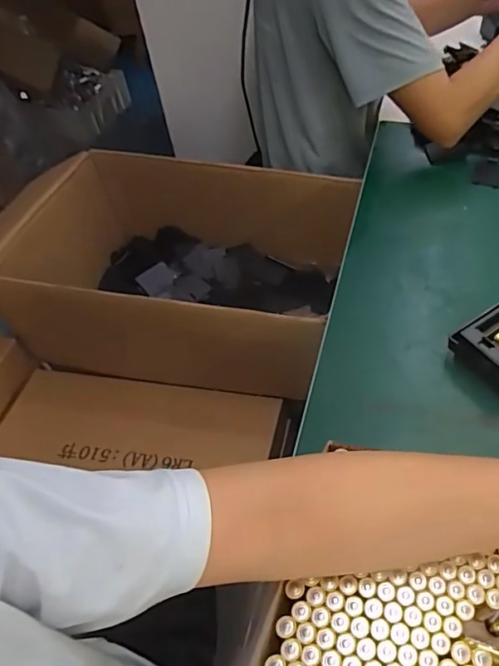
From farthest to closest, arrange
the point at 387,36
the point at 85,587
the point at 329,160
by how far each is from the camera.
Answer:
the point at 329,160 → the point at 387,36 → the point at 85,587

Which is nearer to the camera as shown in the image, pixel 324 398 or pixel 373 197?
pixel 324 398

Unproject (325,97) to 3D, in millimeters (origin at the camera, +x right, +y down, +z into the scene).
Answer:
(141, -396, 881)

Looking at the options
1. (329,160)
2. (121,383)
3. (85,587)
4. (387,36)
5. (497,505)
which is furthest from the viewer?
(329,160)

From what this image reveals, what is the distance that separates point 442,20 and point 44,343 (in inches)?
37.97

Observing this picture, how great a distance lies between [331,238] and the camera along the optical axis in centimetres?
93.9

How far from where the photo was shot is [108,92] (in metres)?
2.431

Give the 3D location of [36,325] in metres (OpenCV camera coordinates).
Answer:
(-0.290, -0.005, 0.810)

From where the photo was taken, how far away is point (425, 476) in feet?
1.075

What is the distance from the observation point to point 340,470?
0.337 m

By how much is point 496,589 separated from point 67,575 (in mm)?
279

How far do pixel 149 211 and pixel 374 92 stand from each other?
470 millimetres

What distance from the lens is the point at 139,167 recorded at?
3.172 feet

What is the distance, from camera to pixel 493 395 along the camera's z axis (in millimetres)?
491

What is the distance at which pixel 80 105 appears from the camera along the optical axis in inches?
97.60

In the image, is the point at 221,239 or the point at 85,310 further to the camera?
the point at 221,239

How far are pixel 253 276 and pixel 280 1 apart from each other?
438mm

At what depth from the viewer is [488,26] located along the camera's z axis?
1.083 meters

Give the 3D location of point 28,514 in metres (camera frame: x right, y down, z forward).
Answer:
(-0.108, 0.095, 0.284)

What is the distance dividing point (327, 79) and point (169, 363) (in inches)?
20.59

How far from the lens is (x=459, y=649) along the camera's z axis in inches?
12.09

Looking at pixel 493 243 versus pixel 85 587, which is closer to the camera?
pixel 85 587

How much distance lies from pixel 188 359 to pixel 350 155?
1.634 feet
